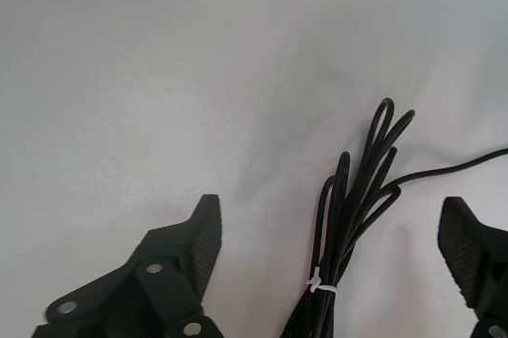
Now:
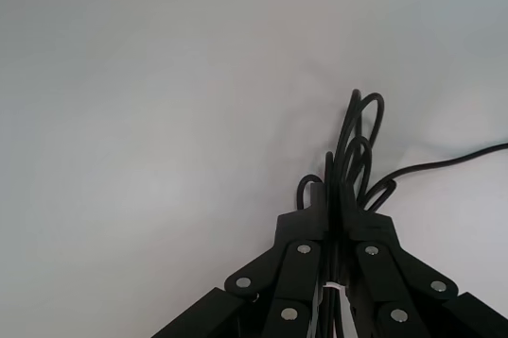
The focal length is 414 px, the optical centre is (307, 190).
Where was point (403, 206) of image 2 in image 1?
[408, 210]
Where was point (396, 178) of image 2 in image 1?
[401, 185]
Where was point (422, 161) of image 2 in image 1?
[427, 166]
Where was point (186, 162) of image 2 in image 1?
[193, 168]
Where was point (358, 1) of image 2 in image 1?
[363, 5]
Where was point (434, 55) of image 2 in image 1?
[440, 59]
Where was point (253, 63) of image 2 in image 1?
[258, 68]
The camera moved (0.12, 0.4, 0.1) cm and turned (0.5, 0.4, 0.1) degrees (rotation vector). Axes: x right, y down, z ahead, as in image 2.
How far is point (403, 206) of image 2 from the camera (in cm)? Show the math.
Same point in image 1: (408, 210)
Lens distortion: small
With the camera's turn undone = (408, 210) rotated by (-0.5, -0.4, -0.1) degrees = (405, 213)
Parallax in y = 213 - 206 = 7 px, too small to triangulate
Depth ≈ 19.2 cm
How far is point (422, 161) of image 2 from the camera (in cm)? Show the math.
Same point in image 1: (427, 166)
Lens distortion: small
With the camera's turn undone = (427, 166) rotated by (-0.5, -0.4, -0.1) degrees = (424, 169)
Parallax in y = 169 - 161 = 8 px, too small to triangulate
Depth ≈ 19.6 cm
